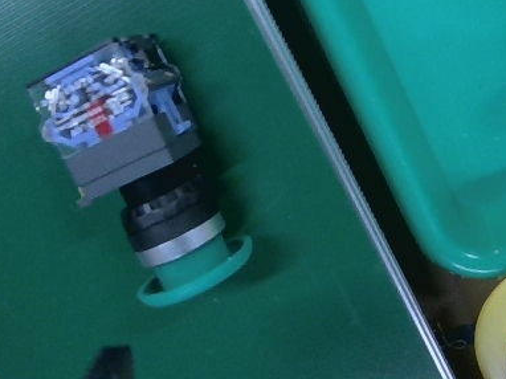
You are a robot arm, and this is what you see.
<question>how far is the green-capped button at 137,190 off the gripper centerline, left or right?
a) 2.0 inches to the left
b) 2.0 inches to the right</question>
<answer>a)</answer>
<question>I need the approach-axis distance from the fingertips to the green-capped button at 137,190.
a) 1.9 inches
b) 6.9 inches
c) 3.7 inches
d) 1.0 inches</question>
<answer>d)</answer>
<question>Is moving up or moving down in the wrist cam view what aims the gripper at the green-capped button at 137,190?
a) down
b) up</question>
<answer>b)</answer>
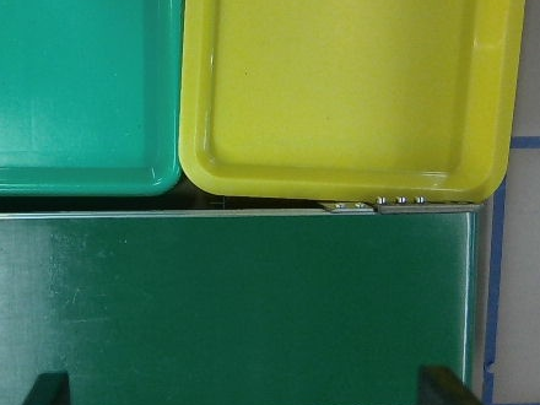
<question>I need the approach-axis distance from the fingertips to the yellow tray at 209,65.
a) 8.2 inches
b) 12.5 inches
c) 19.1 inches
d) 29.0 inches</question>
<answer>b)</answer>
<question>Is moving up or moving down in the wrist cam view what aims the gripper at the yellow tray at 209,65?
a) down
b) up</question>
<answer>b)</answer>
